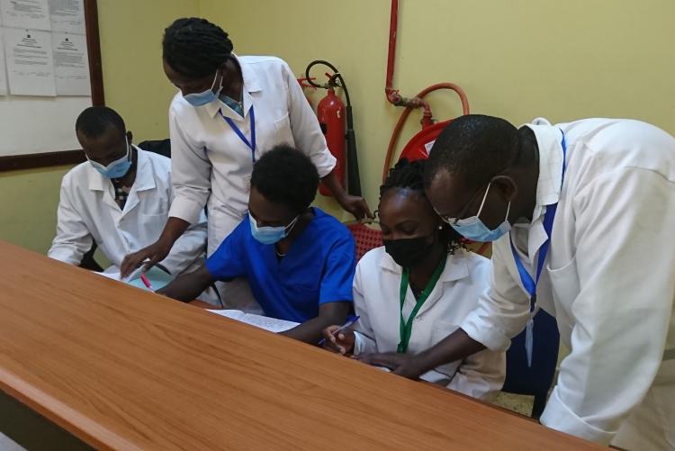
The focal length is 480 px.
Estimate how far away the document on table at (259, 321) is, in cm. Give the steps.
Edges: (208, 310), (293, 328)
Real size ≈ 23.9 cm
Size in pixels = √((293 − 208)² + (328 − 310)²) = 87 px
Depth = focal length × real size ÷ size in pixels = 480 × 23.9 ÷ 87 = 131.9 cm
